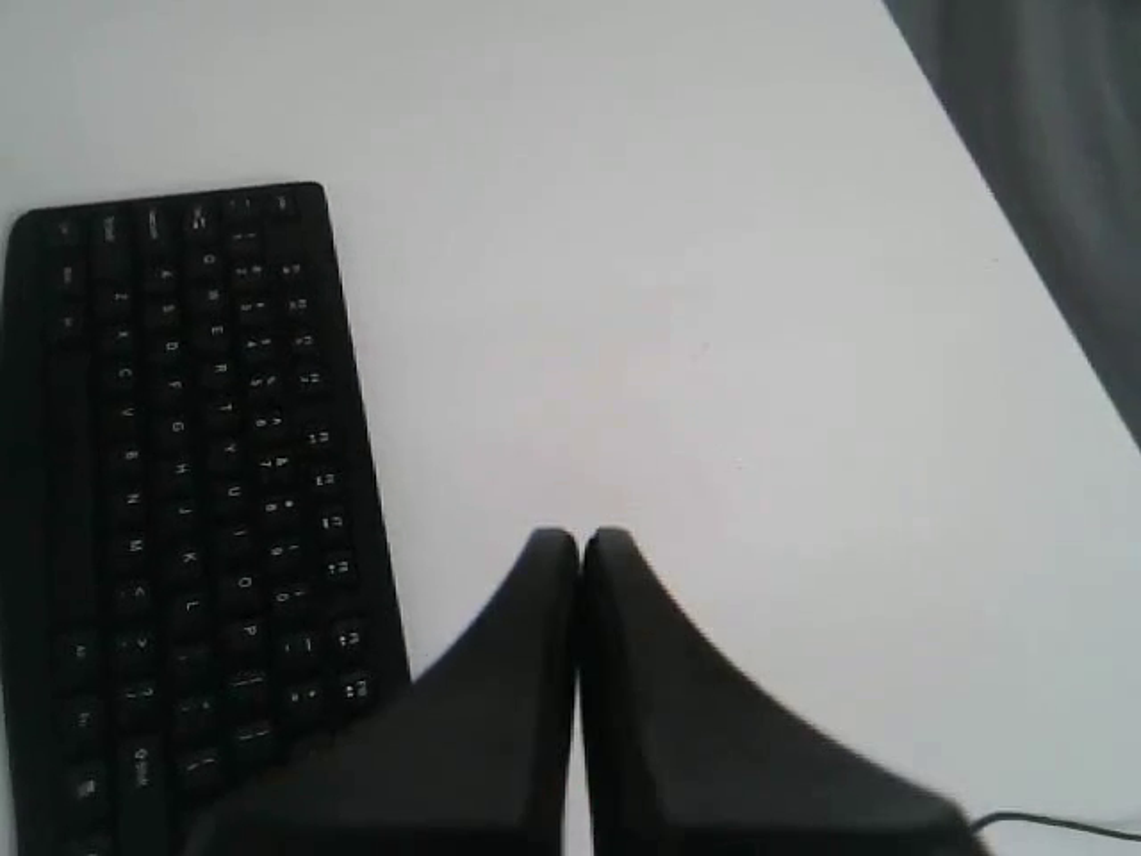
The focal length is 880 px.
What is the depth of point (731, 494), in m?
0.43
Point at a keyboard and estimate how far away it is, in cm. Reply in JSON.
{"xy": [200, 619], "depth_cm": 33.7}
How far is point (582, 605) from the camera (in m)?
0.10
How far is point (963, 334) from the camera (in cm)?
49.6
